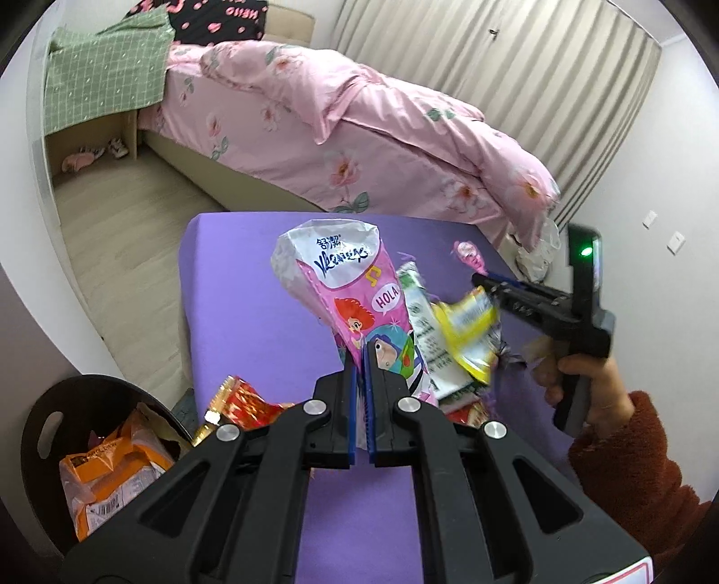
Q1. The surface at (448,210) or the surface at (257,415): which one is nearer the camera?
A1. surface at (257,415)

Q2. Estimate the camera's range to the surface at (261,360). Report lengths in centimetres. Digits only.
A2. 22.8

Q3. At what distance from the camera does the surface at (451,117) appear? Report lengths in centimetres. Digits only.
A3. 50.8

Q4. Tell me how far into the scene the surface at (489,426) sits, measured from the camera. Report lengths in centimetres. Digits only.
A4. 6.6

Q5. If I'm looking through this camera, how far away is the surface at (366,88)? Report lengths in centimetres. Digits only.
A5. 57.3

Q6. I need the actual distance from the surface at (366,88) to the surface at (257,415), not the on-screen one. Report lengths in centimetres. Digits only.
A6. 72.5

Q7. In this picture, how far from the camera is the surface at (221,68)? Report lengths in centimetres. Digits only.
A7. 61.6

